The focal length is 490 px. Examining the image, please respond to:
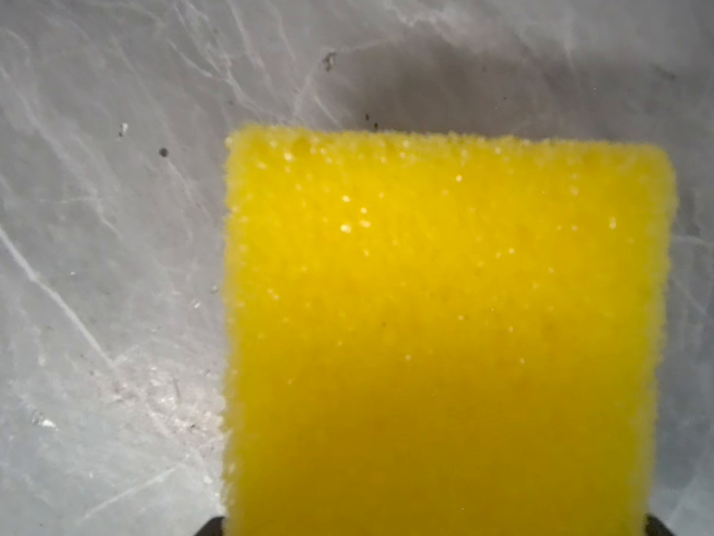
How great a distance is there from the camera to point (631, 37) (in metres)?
0.10

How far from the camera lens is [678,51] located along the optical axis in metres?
0.10

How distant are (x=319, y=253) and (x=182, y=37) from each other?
0.07 meters

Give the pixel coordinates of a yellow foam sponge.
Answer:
(438, 370)

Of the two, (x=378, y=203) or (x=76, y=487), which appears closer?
(x=378, y=203)

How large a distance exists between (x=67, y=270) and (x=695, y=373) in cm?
15.6

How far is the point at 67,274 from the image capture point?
133 mm

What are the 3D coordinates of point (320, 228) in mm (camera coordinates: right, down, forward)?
(-5, -6, 76)

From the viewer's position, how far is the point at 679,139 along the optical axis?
0.10 m

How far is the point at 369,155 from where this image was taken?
0.07 meters

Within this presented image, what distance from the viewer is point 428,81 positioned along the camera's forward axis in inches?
4.42

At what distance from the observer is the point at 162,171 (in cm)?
12.5

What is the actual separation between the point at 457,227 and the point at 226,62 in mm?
75

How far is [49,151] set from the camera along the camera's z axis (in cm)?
12.9

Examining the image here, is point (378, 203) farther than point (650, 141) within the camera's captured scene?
No

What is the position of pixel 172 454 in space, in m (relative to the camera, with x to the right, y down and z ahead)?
(-0.045, 0.044, 0.134)

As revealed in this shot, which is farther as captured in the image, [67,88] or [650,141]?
[67,88]
